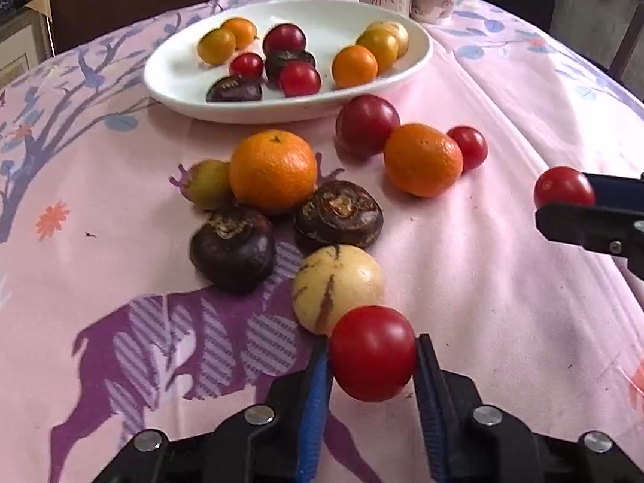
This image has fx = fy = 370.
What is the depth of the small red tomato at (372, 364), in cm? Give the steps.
Real size ≈ 3.1 cm
Edge pixels: (372, 306), (372, 401)
Size in pixels = 401 − 306 = 95 px
Depth = focal length × real size ÷ size in pixels = 370 × 3.1 ÷ 95 = 12.1 cm
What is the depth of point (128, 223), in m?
0.186
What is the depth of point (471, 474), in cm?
6.2
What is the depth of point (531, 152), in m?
0.248
